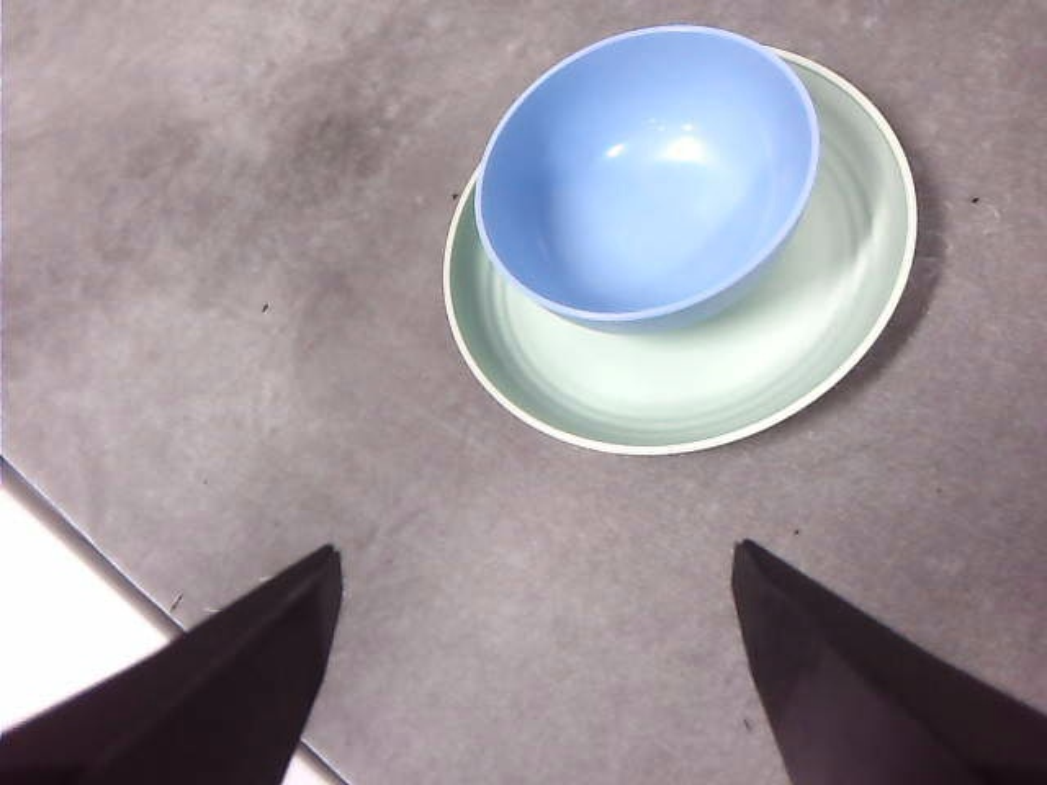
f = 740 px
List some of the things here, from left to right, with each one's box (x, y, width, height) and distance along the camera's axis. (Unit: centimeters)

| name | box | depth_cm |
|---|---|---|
| light green plate | [445, 52, 471, 403] | 30.7 |
| blue bowl | [476, 26, 344, 304] | 35.5 |

